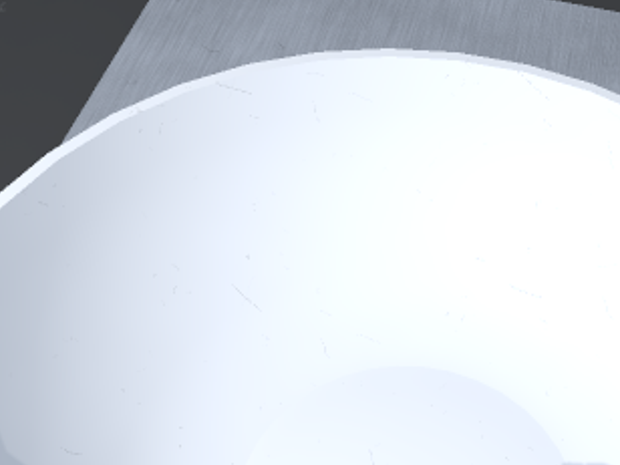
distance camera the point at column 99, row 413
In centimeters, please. 21.2cm
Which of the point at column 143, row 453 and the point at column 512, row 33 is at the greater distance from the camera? The point at column 512, row 33
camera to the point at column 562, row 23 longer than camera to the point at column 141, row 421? Yes
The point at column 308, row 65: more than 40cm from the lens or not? No
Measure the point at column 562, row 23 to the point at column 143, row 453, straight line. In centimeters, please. 21.3cm
